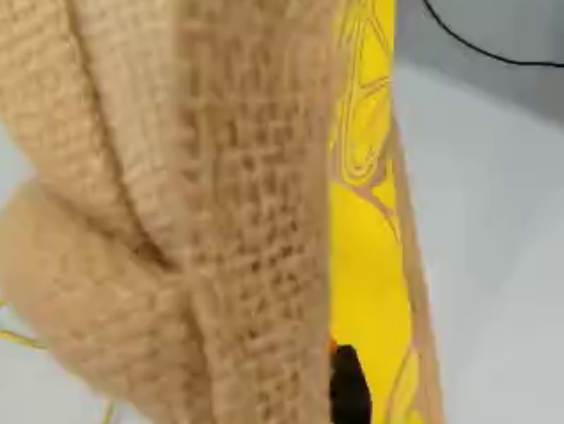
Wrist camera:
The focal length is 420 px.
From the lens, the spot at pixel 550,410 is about 74 centimetres away.
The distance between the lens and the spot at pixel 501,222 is 79 centimetres.
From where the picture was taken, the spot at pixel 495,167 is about 81 centimetres away.
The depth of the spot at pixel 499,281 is 78 centimetres.
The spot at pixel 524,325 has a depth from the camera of 76 centimetres.
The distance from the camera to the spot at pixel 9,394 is 80 centimetres.
